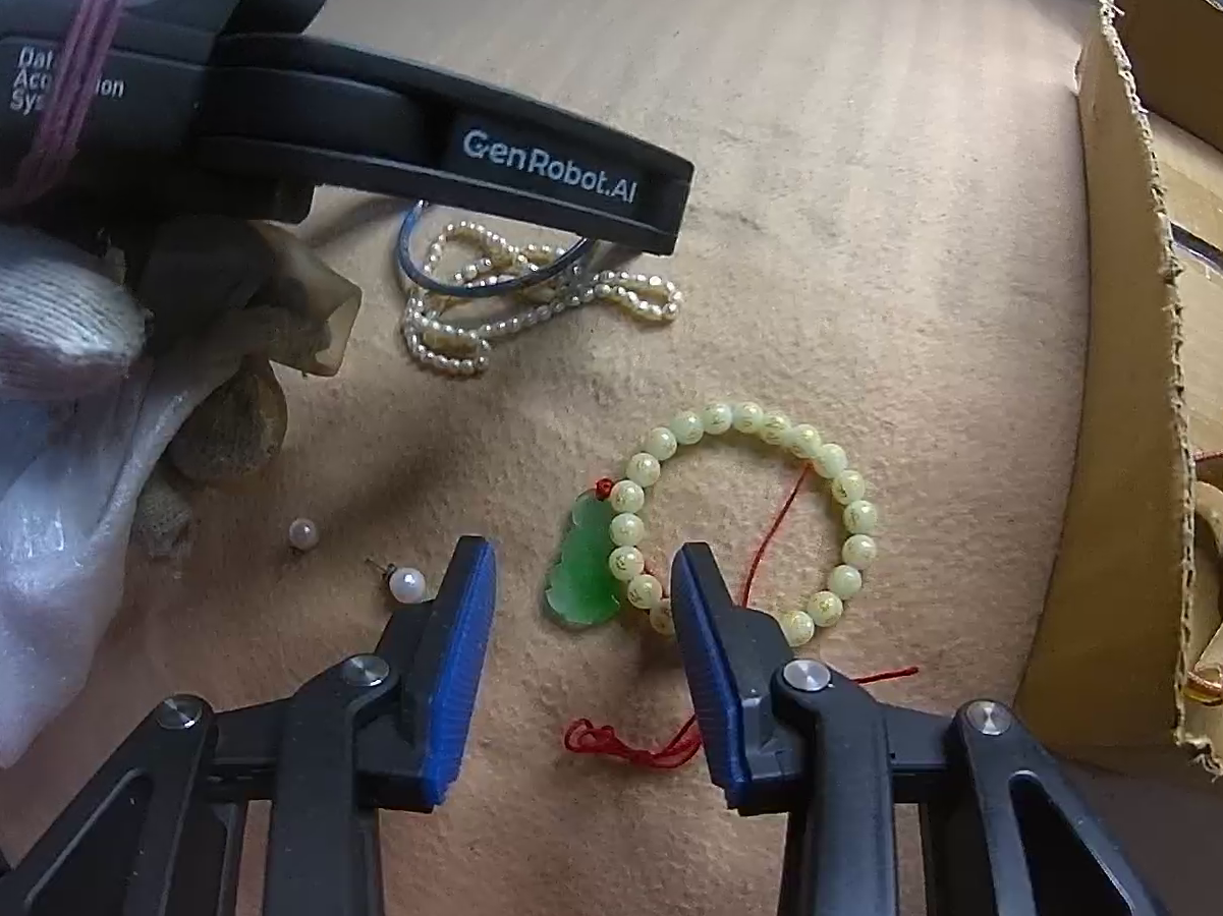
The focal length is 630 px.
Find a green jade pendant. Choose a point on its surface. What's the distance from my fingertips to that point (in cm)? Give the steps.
Where the fingertips would meet: pixel (579, 563), depth ≈ 12.9 cm
Green jade pendant: pixel (584, 569), depth ≈ 14.0 cm
Ahead = object depth − fingertip depth = 14.0 − 12.9 = 1.1 cm
Right of the fingertips ≈ 0.1 cm
Down from the fingertips ≈ 0.4 cm
Distance = √(ahead² + right² + down²) = √(1.1² + 0.1² + 0.4²) = 1.2 cm
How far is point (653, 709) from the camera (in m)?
0.123
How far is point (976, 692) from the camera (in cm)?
10.6
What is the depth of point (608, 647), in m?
0.131
